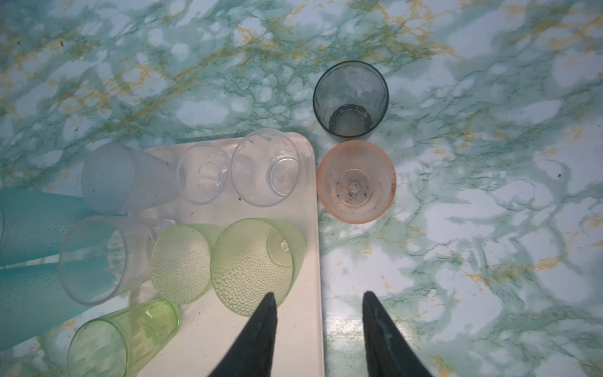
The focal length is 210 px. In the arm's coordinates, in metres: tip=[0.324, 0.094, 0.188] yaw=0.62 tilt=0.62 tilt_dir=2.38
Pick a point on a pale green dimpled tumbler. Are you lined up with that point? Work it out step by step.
Pale green dimpled tumbler: pixel (141, 326)
Where the gripper would land if it went straight down: (334, 244)
Error right in the picture: about -0.213 m
Error up in the picture: about -0.079 m
Picture right, in the arm's axes = (cos(yaw), sin(yaw)) = (cos(0.62), sin(0.62)) = (0.814, 0.581)
Picture up, in the arm's axes = (-sin(yaw), cos(yaw)) = (-0.581, 0.814)
Move = error right * picture right + error up * picture up = -0.213 * (0.814, 0.581) + (-0.079) * (-0.581, 0.814) = (-0.127, -0.188) m
Goal = tip + move = (0.324, 0.094) + (-0.127, -0.188) = (0.197, -0.094) m
Distance to move = sqrt((-0.127)^2 + (-0.188)^2) = 0.227 m
Lined up (within 0.02 m)? 0.227 >= 0.02, so no
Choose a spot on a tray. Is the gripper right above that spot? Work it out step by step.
Tray: pixel (193, 352)
Where the gripper would land if it went straight down: (334, 244)
Error right in the picture: about -0.190 m
Error up in the picture: about -0.134 m
Picture right, in the arm's axes = (cos(yaw), sin(yaw)) = (cos(0.62), sin(0.62)) = (0.814, 0.581)
Picture up, in the arm's axes = (-sin(yaw), cos(yaw)) = (-0.581, 0.814)
Move = error right * picture right + error up * picture up = -0.190 * (0.814, 0.581) + (-0.134) * (-0.581, 0.814) = (-0.077, -0.219) m
Goal = tip + move = (0.324, 0.094) + (-0.077, -0.219) = (0.247, -0.125) m
Distance to move = sqrt((-0.077)^2 + (-0.219)^2) = 0.232 m
Lined up (within 0.02 m)? 0.232 >= 0.02, so no
